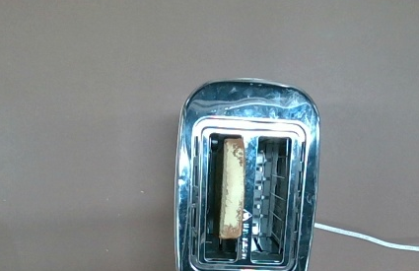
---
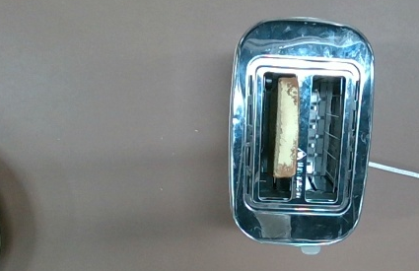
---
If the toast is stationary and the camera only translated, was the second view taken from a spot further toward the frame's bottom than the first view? yes
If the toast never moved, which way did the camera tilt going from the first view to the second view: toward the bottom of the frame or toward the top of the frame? toward the bottom of the frame
